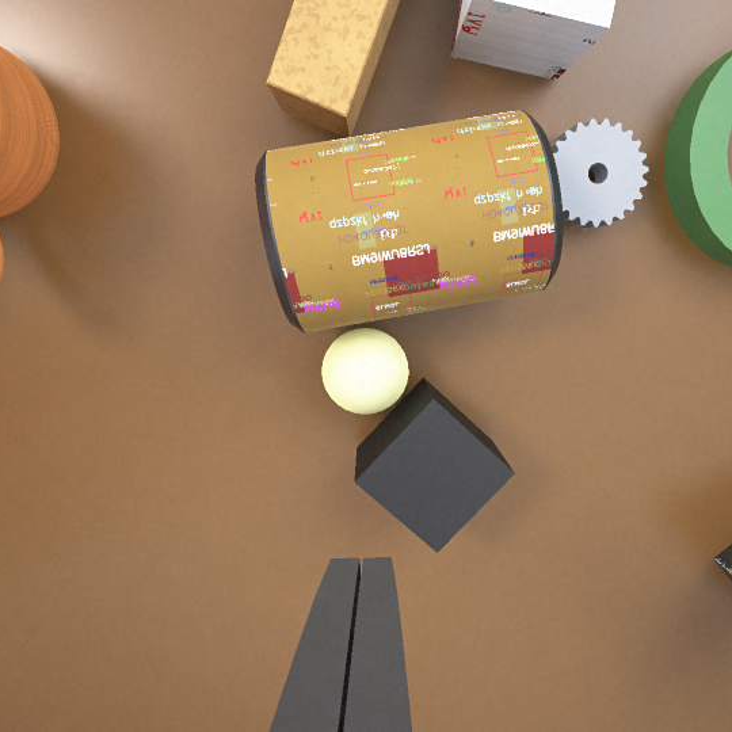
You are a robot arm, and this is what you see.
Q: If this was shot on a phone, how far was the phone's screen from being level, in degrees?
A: 10
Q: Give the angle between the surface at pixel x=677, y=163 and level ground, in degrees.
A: 90
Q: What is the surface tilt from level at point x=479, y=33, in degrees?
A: 90
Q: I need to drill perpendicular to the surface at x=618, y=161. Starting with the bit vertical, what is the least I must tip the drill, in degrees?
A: 0
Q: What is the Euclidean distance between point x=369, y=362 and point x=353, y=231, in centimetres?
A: 6.4
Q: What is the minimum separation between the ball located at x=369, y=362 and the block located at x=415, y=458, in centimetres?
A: 0.6
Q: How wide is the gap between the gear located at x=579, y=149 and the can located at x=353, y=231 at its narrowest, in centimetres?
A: 1.2
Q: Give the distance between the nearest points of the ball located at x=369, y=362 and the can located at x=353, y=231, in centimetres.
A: 0.7
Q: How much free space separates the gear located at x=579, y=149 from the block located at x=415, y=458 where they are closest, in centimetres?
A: 10.1
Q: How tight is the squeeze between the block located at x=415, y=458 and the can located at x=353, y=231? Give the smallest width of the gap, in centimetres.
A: 3.6
